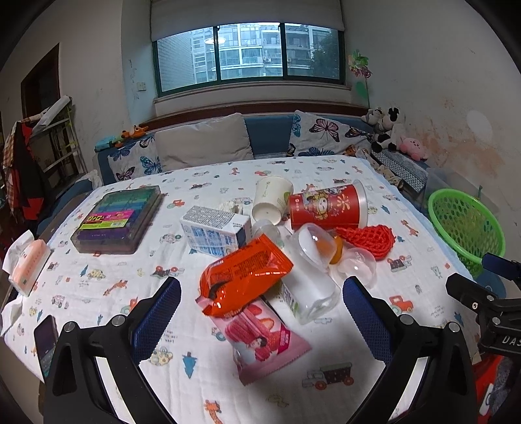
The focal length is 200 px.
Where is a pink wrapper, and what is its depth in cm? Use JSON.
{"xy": [260, 336], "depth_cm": 18.1}
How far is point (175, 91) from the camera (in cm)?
163.8
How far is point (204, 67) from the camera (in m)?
1.568
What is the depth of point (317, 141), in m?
1.172
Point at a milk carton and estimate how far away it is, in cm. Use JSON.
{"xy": [215, 230], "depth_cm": 26.9}
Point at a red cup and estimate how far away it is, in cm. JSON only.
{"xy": [327, 206], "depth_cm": 27.7}
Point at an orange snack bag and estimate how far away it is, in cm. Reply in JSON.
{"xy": [246, 276], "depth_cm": 20.9}
